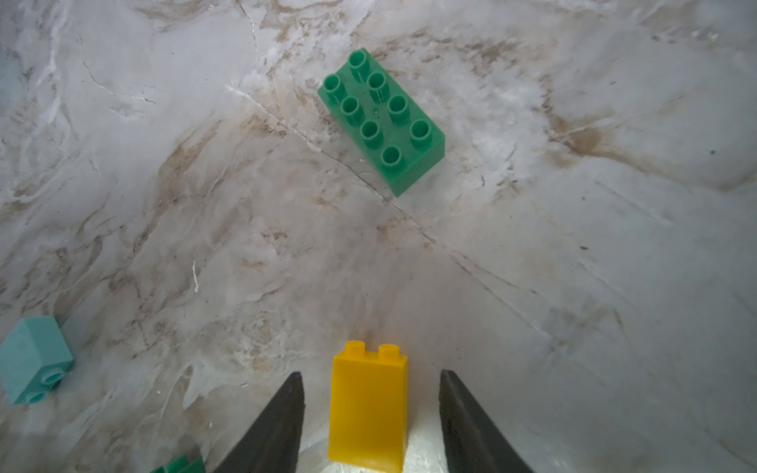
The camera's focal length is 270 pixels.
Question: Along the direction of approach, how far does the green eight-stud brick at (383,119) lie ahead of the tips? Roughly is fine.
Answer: 7 centimetres

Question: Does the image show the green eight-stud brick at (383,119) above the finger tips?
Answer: yes

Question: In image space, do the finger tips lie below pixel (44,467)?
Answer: no

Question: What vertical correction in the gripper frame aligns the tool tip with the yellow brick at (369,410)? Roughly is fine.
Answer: down: 2 centimetres

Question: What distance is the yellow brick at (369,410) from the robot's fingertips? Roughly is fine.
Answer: 2 centimetres

